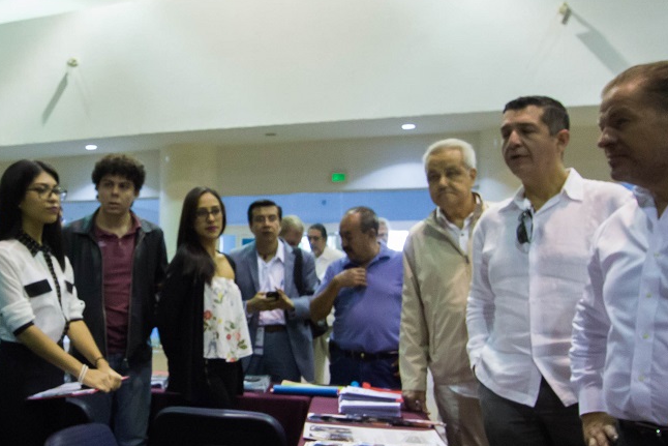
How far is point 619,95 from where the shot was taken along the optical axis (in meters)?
1.69

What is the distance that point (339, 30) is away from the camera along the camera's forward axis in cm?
572

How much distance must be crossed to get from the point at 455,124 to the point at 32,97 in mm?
3706

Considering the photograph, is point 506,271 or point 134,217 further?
point 134,217

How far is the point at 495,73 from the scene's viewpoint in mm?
5519

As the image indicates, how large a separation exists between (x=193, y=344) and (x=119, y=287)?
0.40 m

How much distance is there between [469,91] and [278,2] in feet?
5.36

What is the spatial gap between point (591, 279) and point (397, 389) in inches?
75.2

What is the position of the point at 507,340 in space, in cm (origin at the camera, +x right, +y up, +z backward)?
(50, -35, -234)

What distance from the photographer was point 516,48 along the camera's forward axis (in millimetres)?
5489

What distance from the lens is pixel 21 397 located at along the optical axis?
7.29 ft

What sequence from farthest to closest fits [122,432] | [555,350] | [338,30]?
1. [338,30]
2. [122,432]
3. [555,350]

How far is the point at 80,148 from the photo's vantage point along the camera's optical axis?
6.68 metres

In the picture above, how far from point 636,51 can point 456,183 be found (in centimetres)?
315

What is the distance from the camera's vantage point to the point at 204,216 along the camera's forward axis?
2.95 metres

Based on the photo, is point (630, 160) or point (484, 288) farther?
point (484, 288)

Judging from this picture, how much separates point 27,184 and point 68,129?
13.5 feet

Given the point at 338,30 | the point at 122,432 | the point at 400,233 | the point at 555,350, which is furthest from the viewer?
the point at 400,233

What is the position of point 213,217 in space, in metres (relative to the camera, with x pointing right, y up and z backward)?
(-0.50, 0.02, -2.97)

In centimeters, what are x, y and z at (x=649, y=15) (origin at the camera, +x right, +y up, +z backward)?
(208, 142, -537)

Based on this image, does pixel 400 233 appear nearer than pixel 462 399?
No

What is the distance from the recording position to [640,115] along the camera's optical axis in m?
1.67

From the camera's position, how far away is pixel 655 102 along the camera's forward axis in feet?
5.44
